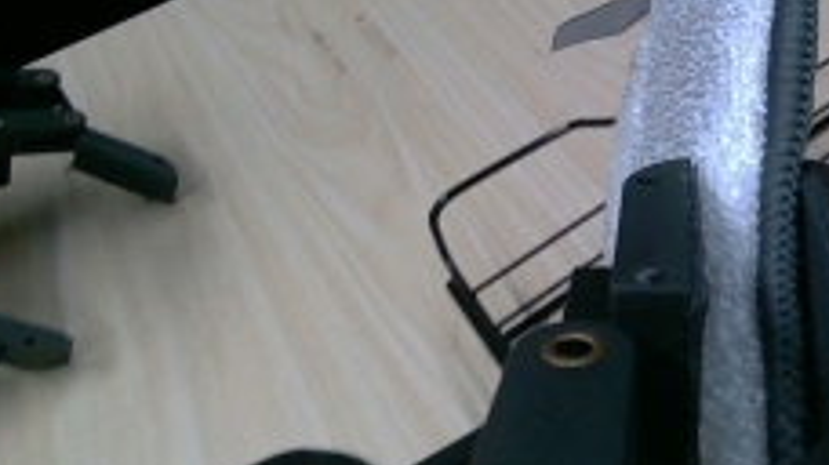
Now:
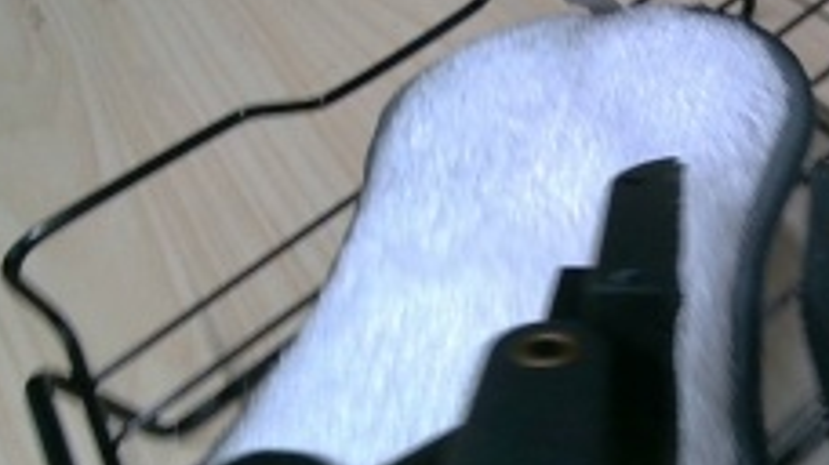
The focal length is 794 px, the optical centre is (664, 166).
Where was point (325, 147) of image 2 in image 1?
[576, 164]
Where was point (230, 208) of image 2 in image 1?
[511, 202]
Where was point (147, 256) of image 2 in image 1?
[454, 231]
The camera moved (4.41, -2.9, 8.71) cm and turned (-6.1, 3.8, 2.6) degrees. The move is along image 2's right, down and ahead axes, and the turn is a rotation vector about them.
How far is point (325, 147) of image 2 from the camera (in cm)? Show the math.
In image 1: (576, 164)
Lens distortion: small
With the camera's turn undone = (576, 164) rotated by (6.1, -3.8, -2.6) degrees = (520, 84)
Disparity in x = 520 - 325 = 195 px
Pixels from centre = 520 - 664 = -144 px
Depth = (focal length · move right - pixels from centre · move ahead) / disparity = (794 · 4.41 - (-144) · 8.71) / 195 = (3501.54 - (-1254.24)) / 195 = 4755.78 / 195 = 24.4 cm
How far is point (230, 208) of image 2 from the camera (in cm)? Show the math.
In image 1: (511, 202)
Lens distortion: small
With the camera's turn undone = (511, 202) rotated by (6.1, -3.8, -2.6) degrees = (455, 126)
Disparity in x = 455 - 230 = 225 px
Pixels from centre = 455 - 664 = -209 px
Depth = (focal length · move right - pixels from centre · move ahead) / disparity = (794 · 4.41 - (-209) · 8.71) / 225 = (3501.54 - (-1820.39)) / 225 = 5321.93 / 225 = 23.7 cm
